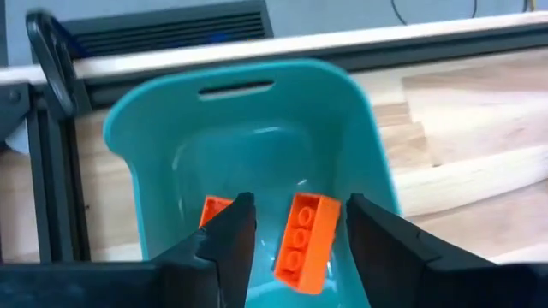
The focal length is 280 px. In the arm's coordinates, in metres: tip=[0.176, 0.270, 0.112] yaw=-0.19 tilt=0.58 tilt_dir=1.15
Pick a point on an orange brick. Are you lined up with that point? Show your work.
Orange brick: pixel (305, 242)
Where the gripper would land: (269, 211)
Offset right in the image ≈ 0.021 m
Offset up in the image ≈ -0.023 m
Image right, in the arm's axes = (cos(yaw), sin(yaw)) = (cos(-0.19), sin(-0.19)) = (0.982, -0.189)
Image up, in the arm's axes = (-sin(yaw), cos(yaw)) = (0.189, 0.982)
Move = offset right × image right + offset up × image up = 0.021 × (0.982, -0.189) + (-0.023) × (0.189, 0.982) = (0.016, -0.027) m
Goal = tip + move = (0.176, 0.270) + (0.016, -0.027) = (0.192, 0.243) m
Distance to move = √(0.016² + (-0.027)²) = 0.031 m
Lined up (within 0.02 m)? 0.031 ≥ 0.02, so no
